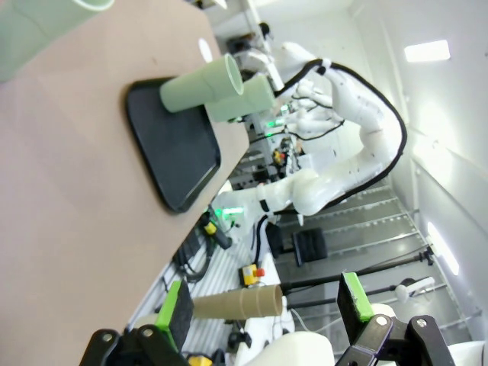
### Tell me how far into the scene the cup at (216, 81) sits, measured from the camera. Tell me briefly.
The camera is 19.7 inches from the cup at (216, 81).

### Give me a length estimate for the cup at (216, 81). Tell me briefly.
6.9 inches end to end.

